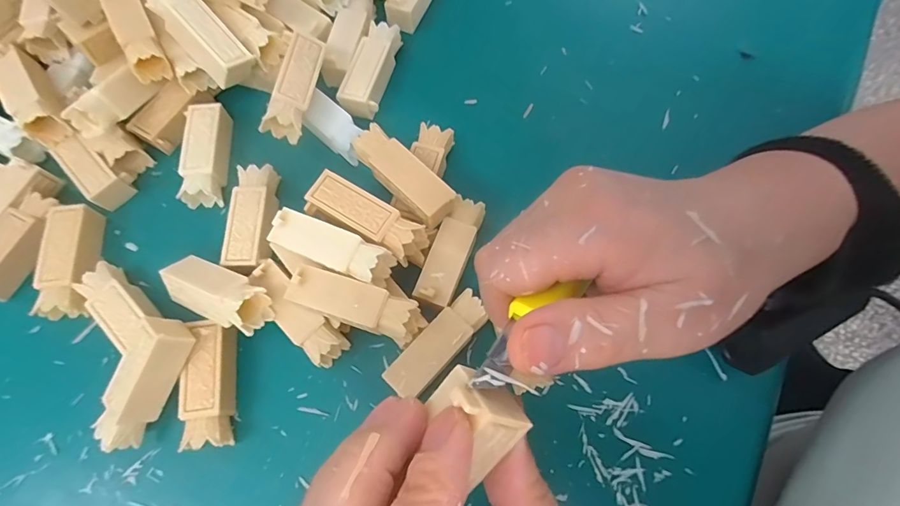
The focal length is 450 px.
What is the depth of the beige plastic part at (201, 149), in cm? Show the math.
Edge pixels: (207, 103), (196, 208)
True span: about 6.4 cm
Span in pixels = sqrt((207 - 196)^2 + (208 - 103)^2) = 106 px
Depth = focal length * true span / span in pixels = 450 * 6.4 / 106 = 27.2 cm
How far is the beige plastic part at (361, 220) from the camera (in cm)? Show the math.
Edge pixels: (307, 190), (424, 258)
True span: about 7.1 cm
Span in pixels = sqrt((424 - 307)^2 + (258 - 190)^2) = 135 px
Depth = focal length * true span / span in pixels = 450 * 7.1 / 135 = 23.7 cm
